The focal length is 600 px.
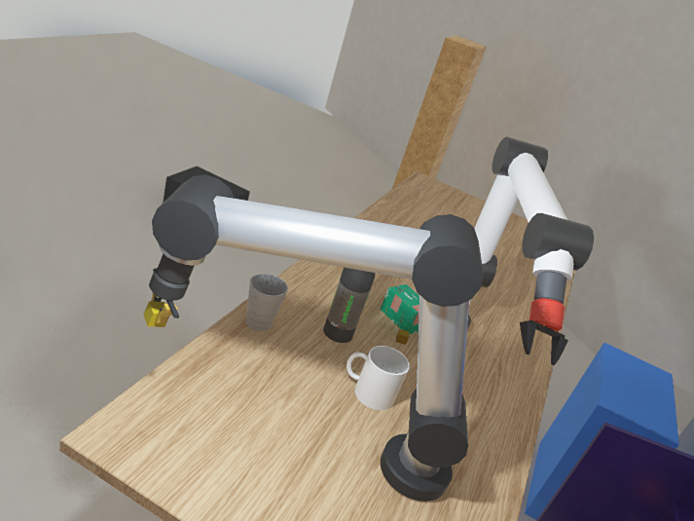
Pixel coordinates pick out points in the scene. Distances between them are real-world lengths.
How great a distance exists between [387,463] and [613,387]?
1405 millimetres

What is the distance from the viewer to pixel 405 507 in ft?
3.58

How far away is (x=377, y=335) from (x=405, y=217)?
0.77 meters

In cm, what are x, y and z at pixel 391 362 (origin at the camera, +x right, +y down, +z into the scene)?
(9.9, 22.6, 133.0)

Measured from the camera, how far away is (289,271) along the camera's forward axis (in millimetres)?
1664

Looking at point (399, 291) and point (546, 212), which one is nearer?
point (546, 212)

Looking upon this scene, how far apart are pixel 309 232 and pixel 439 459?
18.71 inches

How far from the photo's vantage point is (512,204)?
4.803ft

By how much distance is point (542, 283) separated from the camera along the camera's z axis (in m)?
1.12

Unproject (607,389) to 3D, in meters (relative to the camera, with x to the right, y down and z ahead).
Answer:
(0.939, 0.463, 2.186)

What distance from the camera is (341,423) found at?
4.021 feet

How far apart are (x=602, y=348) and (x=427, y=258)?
1.84 metres

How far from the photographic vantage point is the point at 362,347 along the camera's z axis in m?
1.46

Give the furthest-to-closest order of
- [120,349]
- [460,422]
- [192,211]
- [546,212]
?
[120,349]
[546,212]
[460,422]
[192,211]

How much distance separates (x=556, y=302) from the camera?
109.8cm

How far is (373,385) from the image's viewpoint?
1263mm

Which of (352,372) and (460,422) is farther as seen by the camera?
(352,372)
